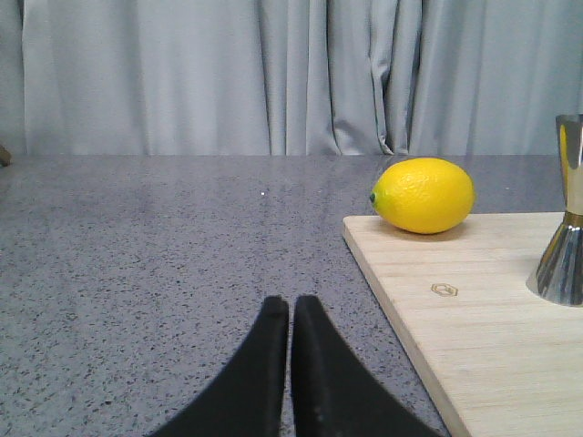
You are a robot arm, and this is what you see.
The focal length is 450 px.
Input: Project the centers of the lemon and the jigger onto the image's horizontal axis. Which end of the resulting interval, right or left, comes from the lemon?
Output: left
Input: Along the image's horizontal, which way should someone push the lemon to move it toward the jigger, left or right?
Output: right
